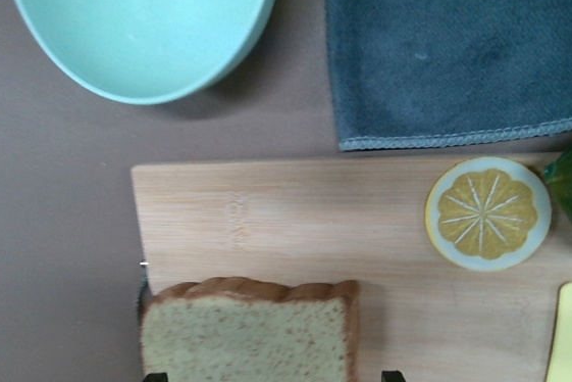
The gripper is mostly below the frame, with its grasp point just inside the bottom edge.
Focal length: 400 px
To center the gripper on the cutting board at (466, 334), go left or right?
Relative to my fingers, the cutting board at (466, 334) is on my right.
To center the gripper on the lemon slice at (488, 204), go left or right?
Relative to my fingers, the lemon slice at (488, 204) is on my right.
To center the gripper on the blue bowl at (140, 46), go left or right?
Relative to my fingers, the blue bowl at (140, 46) is on my left.
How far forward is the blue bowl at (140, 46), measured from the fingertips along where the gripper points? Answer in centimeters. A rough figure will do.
Moving straight along its axis, the tool tip reaches the level of the blue bowl at (140, 46) after 7 centimeters.
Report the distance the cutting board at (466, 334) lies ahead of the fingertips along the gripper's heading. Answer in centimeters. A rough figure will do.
The along-axis distance from the fingertips to the cutting board at (466, 334) works out to 6 centimeters.
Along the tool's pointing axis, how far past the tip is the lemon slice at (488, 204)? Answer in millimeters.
The forward distance from the fingertips along the gripper's pointing direction to the lemon slice at (488, 204) is 39 millimeters.
